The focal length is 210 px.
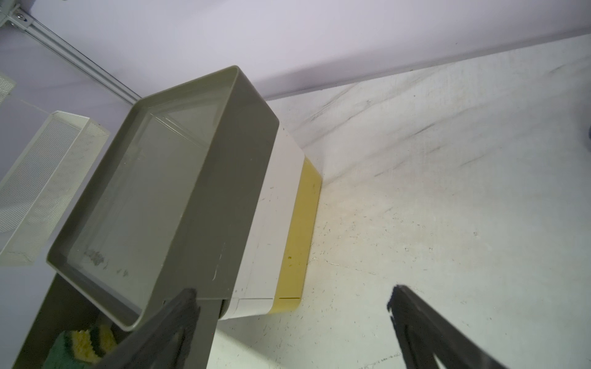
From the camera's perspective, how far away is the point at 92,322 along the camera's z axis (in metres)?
0.245

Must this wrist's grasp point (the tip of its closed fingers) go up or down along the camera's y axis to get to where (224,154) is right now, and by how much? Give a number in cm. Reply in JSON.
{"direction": "up", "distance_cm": 7.0}

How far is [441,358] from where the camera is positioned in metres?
0.065

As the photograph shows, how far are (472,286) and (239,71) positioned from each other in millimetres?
307

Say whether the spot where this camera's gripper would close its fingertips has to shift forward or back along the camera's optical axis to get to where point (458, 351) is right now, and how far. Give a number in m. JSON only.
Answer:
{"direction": "back", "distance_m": 0.036}

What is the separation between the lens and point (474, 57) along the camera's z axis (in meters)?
0.312

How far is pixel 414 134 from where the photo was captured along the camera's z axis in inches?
12.20

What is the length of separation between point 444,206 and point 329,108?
25.0cm

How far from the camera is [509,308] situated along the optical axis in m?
0.200

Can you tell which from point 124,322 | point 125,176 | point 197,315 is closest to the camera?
point 197,315

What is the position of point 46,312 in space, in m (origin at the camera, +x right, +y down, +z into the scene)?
(-0.255, 0.128, 0.215)

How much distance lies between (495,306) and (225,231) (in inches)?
10.59

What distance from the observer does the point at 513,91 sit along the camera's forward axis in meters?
0.271

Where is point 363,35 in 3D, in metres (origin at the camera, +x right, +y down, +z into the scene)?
(0.122, -0.231, 0.354)

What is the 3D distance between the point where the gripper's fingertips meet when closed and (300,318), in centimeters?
22.6

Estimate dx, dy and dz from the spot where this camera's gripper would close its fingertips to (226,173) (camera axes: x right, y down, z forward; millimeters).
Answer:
(-54, -56, 74)

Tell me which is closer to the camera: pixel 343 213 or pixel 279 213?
pixel 279 213

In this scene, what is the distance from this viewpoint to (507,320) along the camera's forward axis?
0.198 m

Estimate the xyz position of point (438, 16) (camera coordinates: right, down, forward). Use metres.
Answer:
(0.216, -0.226, 0.305)

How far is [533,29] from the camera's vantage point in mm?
290

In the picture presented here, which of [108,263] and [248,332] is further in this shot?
[248,332]

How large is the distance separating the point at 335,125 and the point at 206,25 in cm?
31.8

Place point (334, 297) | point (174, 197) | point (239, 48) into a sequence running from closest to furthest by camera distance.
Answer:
1. point (174, 197)
2. point (334, 297)
3. point (239, 48)

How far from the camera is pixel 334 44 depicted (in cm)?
37.8

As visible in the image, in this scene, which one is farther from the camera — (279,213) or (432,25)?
(432,25)

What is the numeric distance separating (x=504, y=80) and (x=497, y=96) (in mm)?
26

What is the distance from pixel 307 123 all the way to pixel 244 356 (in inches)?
14.86
